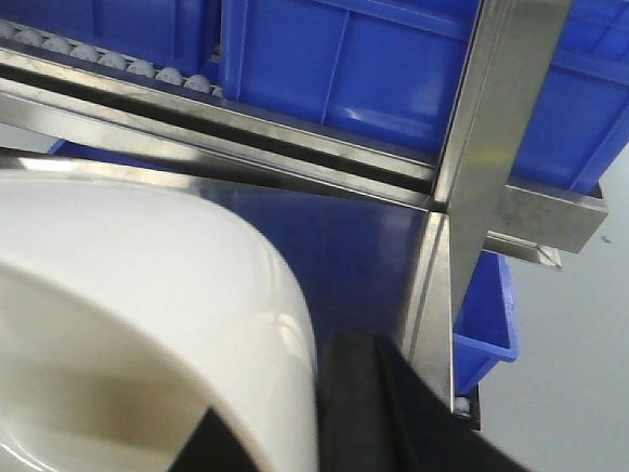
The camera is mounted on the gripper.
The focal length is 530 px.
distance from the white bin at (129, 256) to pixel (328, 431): 1.7 in.
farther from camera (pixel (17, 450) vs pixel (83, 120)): Pixel (83, 120).
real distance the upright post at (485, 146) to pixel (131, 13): 16.6 in.
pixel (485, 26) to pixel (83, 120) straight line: 15.8 in.
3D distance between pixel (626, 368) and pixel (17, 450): 57.6 in.
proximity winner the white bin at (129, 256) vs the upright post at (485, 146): The white bin.
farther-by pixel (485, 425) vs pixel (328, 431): 44.3 in.
